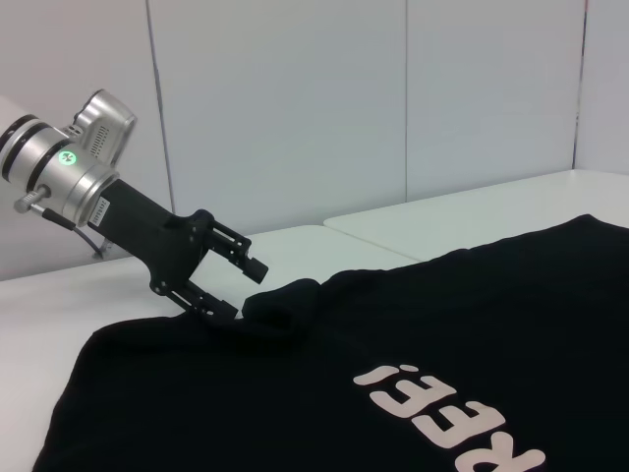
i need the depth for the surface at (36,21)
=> Roughly 67.9 cm
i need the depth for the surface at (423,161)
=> Roughly 101.1 cm
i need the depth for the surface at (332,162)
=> Roughly 92.1 cm
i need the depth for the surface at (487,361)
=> Roughly 45.2 cm
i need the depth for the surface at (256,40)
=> Roughly 81.0 cm
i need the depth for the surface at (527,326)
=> Roughly 51.0 cm
